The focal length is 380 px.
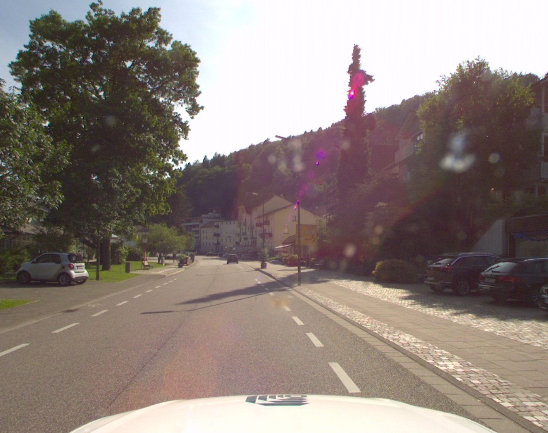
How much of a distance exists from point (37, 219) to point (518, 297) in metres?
14.3

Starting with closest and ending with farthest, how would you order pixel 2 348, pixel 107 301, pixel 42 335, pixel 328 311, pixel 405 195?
pixel 2 348
pixel 42 335
pixel 328 311
pixel 107 301
pixel 405 195

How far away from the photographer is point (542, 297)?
29.8ft

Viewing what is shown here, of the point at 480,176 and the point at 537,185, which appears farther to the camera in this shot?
the point at 537,185

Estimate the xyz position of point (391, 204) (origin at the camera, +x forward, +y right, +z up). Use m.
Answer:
(25.02, 7.76, 0.72)

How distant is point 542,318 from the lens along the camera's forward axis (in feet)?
28.0

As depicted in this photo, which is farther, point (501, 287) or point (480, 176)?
point (480, 176)

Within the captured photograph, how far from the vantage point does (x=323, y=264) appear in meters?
33.0

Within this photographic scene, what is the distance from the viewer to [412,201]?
2494 centimetres

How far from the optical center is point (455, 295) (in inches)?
523

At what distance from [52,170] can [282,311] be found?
304 inches

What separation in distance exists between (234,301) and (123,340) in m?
5.89

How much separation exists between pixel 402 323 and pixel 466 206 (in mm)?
20806

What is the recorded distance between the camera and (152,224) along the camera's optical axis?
58130mm

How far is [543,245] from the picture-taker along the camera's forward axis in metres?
17.2

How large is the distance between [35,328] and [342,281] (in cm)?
1448

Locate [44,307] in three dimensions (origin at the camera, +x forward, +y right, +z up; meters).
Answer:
(11.02, -6.89, -2.70)

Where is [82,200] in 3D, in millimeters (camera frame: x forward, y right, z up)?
(20986, -10645, 822)

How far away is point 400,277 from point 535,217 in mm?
6084

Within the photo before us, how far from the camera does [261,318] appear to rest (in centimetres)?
874

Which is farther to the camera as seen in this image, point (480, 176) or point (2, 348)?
point (480, 176)

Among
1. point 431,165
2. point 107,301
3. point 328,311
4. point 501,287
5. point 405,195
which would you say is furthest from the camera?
point 405,195

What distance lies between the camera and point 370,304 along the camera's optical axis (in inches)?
442
